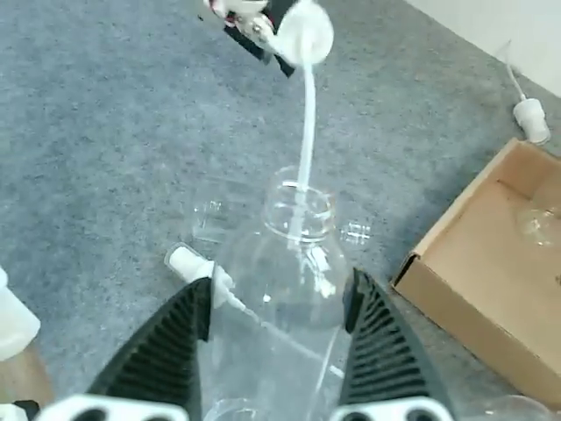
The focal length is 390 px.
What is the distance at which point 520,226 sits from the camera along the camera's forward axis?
296 millimetres

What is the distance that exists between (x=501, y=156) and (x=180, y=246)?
234 millimetres

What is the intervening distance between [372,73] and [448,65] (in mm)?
93

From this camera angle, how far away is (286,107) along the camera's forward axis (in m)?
0.355

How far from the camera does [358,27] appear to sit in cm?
45.6

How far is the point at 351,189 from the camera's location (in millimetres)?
303

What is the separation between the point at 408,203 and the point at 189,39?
275mm

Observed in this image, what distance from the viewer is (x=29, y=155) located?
0.292 m

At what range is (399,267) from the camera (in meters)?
0.264

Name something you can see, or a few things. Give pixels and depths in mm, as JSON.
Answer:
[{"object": "held bottle", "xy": [297, 250], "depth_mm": 146}]

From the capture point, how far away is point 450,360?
0.754ft

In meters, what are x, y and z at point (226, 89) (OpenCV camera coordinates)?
(-0.058, -0.110, 0.361)

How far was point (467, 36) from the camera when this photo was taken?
0.465 m

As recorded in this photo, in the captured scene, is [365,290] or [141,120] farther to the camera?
[141,120]

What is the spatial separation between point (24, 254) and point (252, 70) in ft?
0.819

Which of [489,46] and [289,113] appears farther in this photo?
[489,46]

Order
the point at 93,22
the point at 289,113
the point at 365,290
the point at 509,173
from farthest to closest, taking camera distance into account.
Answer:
the point at 93,22
the point at 289,113
the point at 509,173
the point at 365,290

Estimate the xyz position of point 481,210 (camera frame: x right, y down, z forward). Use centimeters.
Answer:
(14.5, 0.0, 30.2)
